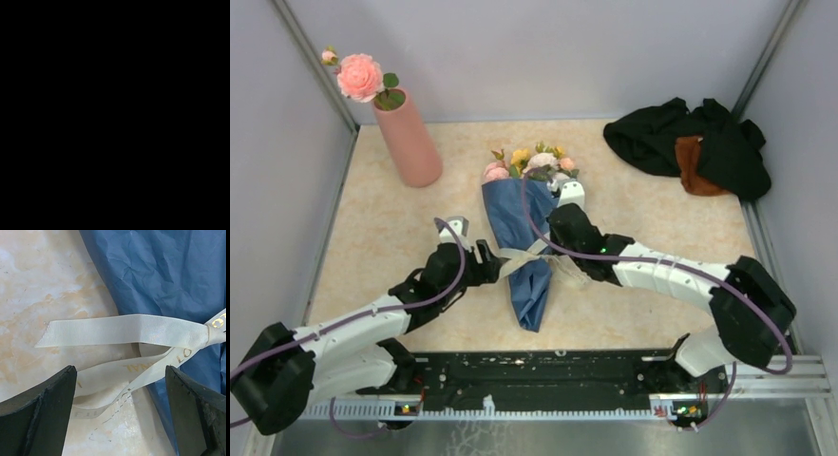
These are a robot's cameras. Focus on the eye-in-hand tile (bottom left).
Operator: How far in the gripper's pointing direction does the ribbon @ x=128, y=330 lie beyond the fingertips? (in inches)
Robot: Looks like 1.8 inches.
